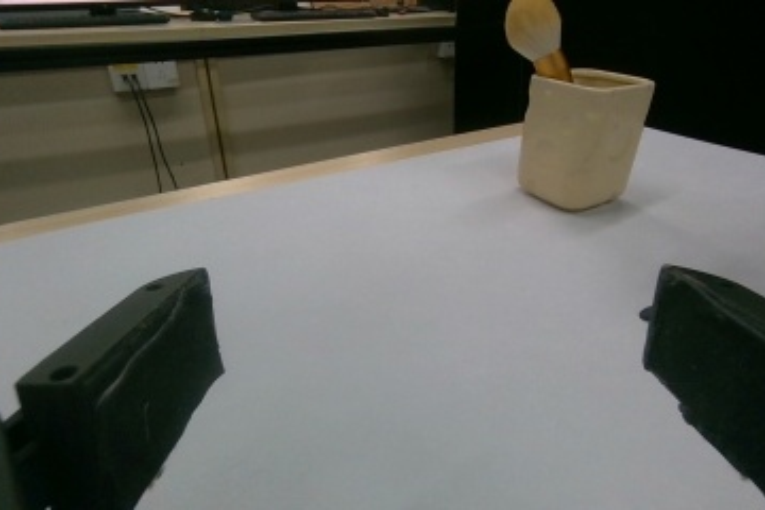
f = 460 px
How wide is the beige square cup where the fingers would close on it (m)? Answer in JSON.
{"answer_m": 0.099}
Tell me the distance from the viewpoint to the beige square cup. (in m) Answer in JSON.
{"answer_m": 0.374}
